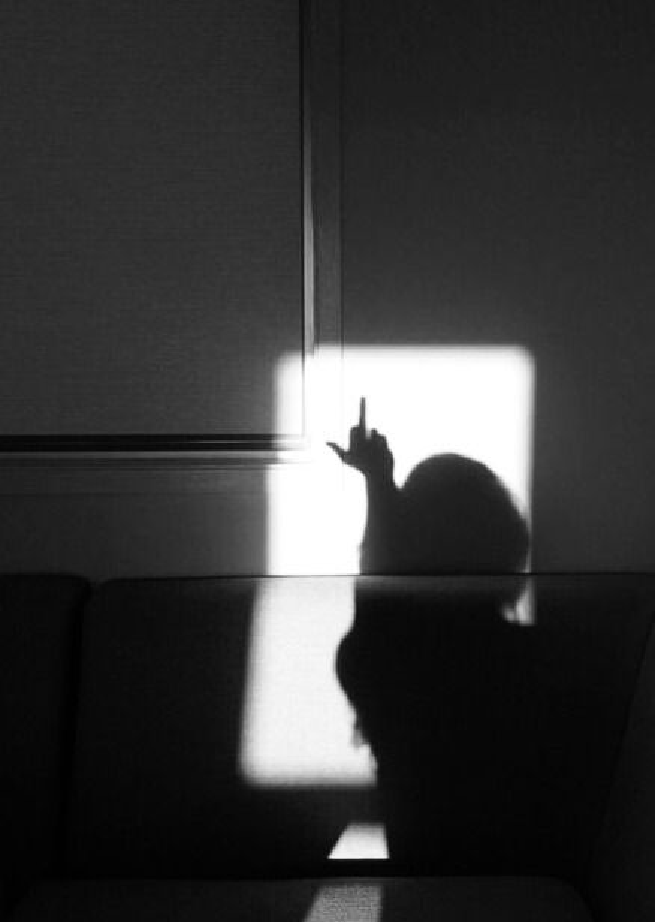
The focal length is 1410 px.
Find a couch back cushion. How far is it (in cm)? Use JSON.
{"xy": [186, 737], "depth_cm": 236.1}
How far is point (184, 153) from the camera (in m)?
2.461
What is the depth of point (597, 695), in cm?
237.4
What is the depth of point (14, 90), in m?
2.444
